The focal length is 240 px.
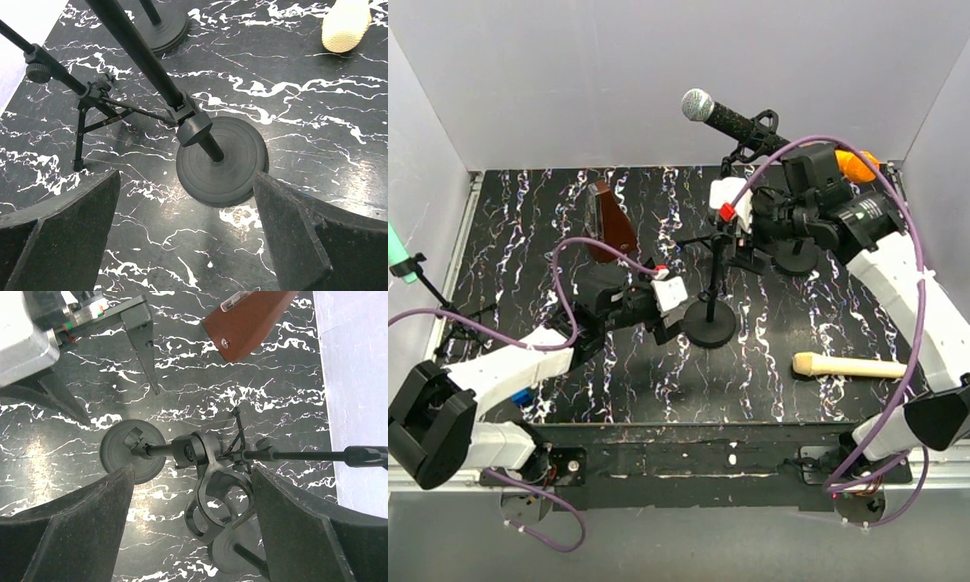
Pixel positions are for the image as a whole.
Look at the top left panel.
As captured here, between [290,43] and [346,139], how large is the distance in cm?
15.8

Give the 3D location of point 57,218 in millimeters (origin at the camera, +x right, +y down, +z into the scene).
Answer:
(-45, 25, 80)

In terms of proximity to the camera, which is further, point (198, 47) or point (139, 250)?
point (198, 47)

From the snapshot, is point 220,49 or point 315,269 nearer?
point 315,269

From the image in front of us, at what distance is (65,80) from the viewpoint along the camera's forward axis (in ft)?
0.896

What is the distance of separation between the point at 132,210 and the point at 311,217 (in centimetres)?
27.2

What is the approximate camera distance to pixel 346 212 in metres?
0.085

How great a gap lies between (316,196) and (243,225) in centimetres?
8.5

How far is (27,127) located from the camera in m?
0.454

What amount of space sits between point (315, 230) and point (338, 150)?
0.738ft

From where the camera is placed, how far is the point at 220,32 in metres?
0.381

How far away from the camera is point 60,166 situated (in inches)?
15.34

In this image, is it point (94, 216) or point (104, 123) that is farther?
point (104, 123)

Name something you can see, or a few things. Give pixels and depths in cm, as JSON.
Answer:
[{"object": "black round-based stand", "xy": [233, 167], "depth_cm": 27.9}, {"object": "black white-veined tabletop", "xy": [315, 109], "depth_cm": 28.8}]

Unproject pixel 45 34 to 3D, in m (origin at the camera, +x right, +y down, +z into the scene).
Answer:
(-0.336, -0.263, 0.545)

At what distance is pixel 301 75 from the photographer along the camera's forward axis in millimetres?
310

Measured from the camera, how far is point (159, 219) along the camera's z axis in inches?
11.92

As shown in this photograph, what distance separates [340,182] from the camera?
0.253 m
